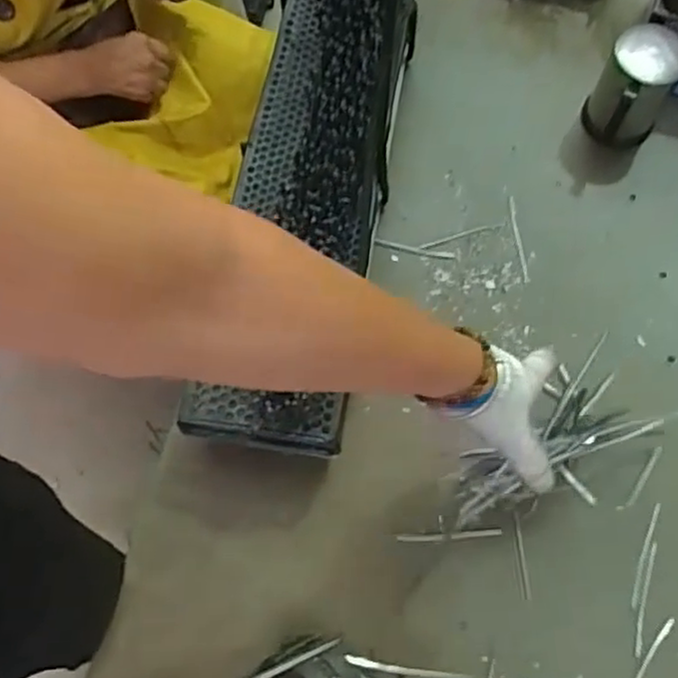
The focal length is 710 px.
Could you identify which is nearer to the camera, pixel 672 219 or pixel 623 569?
pixel 623 569

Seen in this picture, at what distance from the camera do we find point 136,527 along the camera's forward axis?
71.2cm

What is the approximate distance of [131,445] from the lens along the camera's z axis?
1.331 metres

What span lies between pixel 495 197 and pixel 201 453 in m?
0.450

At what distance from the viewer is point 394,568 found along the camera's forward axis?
701 mm

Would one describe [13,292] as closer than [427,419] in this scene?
Yes

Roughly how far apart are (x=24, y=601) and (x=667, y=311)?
74.2 centimetres

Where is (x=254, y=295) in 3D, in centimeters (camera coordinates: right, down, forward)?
(-3.7, -1.9, 31.7)

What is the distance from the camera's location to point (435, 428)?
719mm

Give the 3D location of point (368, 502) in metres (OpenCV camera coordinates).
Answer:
(0.030, 0.163, 0.711)

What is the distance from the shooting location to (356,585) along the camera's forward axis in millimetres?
704

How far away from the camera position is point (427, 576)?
27.43 inches

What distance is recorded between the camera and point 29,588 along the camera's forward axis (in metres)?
0.731

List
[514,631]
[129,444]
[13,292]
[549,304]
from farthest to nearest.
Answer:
[129,444], [549,304], [514,631], [13,292]

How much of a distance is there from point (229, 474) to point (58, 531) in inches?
7.16

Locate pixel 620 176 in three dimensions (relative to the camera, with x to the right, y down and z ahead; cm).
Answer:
(33.5, -19.3, 83.2)

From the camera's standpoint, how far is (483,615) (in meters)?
0.682

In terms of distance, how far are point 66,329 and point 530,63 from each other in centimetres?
81.7

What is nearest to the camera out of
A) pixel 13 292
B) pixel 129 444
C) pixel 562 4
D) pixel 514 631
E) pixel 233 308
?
pixel 13 292

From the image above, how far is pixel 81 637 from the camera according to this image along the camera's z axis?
72.0 cm

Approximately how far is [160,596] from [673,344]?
1.964 ft

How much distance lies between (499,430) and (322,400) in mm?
210
